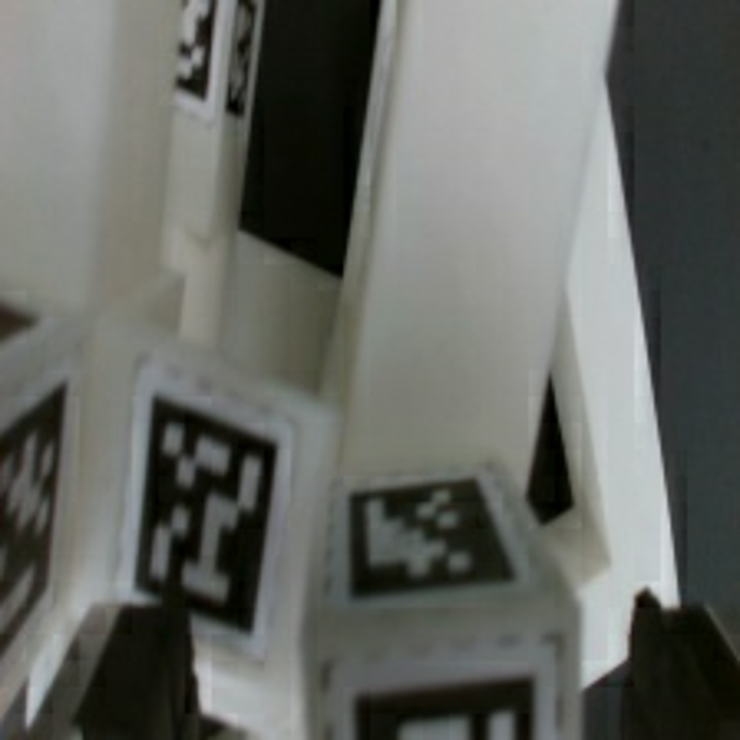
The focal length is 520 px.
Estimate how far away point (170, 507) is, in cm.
8.7
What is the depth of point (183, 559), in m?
0.089
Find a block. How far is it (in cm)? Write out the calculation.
Pixel: (441, 606)
Edge pixels: (312, 604), (573, 604)
Size in the image = 573 - 312 = 261 px
Physical size: about 3.0 cm
Distance = focal length * physical size / size in the image = 520 * 3.0 / 261 = 6.0 cm
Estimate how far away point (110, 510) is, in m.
0.087
